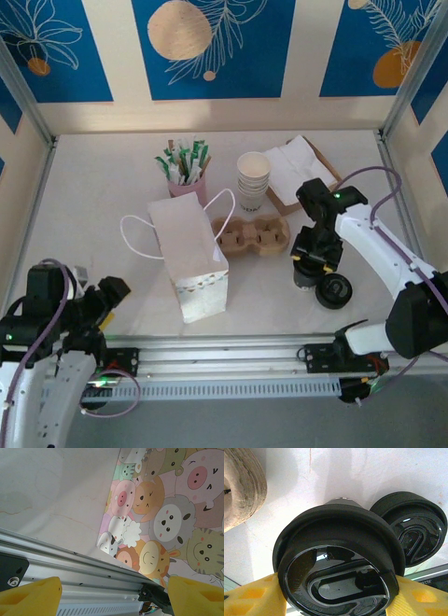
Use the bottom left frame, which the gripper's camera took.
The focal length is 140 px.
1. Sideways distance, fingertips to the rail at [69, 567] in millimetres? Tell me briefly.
Roughly 87 mm to the left for the rail at [69, 567].
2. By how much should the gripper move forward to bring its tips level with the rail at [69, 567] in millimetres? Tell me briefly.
147 mm along the approach axis.
